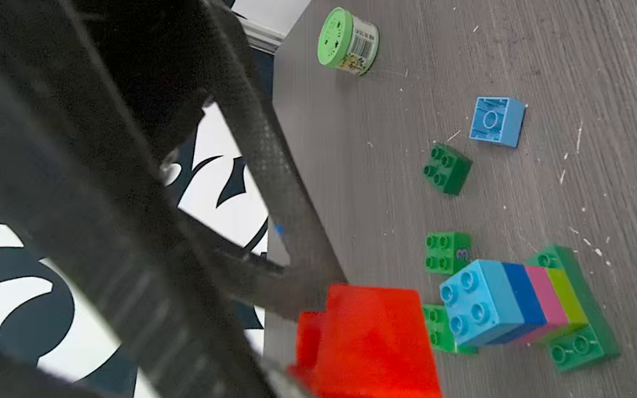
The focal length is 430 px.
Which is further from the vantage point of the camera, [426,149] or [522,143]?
[426,149]

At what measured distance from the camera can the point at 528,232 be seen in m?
0.302

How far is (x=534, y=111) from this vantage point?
309mm

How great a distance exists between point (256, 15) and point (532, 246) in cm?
73.0

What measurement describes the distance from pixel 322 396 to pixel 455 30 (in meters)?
0.398

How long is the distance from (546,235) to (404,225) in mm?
152

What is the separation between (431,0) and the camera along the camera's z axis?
435 mm

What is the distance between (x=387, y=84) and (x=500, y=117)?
191 millimetres

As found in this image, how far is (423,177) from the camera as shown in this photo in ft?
1.339

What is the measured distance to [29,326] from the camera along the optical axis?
0.607 m

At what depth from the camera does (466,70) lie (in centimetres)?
37.7

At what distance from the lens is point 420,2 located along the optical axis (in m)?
0.451

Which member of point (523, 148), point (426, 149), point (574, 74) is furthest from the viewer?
point (426, 149)

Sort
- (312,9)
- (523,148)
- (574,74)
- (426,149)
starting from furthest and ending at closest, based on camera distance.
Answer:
1. (312,9)
2. (426,149)
3. (523,148)
4. (574,74)

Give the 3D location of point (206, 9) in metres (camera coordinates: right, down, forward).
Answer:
(-0.028, -0.045, 0.106)

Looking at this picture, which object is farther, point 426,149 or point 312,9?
point 312,9

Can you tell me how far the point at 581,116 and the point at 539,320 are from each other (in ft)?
0.454

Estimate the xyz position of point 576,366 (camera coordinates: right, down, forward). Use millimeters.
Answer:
(150, 90, 247)

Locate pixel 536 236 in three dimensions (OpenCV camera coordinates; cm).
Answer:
(15.4, 2.4, 29.7)

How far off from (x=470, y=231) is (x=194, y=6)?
296mm

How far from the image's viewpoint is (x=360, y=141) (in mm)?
521

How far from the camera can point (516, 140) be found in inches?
12.42
